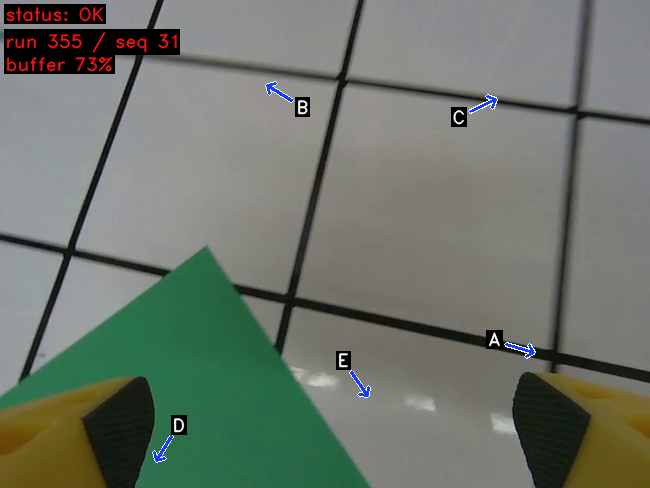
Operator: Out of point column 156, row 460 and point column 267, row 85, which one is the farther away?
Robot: point column 267, row 85
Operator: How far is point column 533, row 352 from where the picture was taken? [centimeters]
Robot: 14.5
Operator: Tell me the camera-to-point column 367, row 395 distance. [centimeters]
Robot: 14.7
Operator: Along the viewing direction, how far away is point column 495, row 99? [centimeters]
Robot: 17.0
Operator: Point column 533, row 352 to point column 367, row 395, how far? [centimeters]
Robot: 6.3
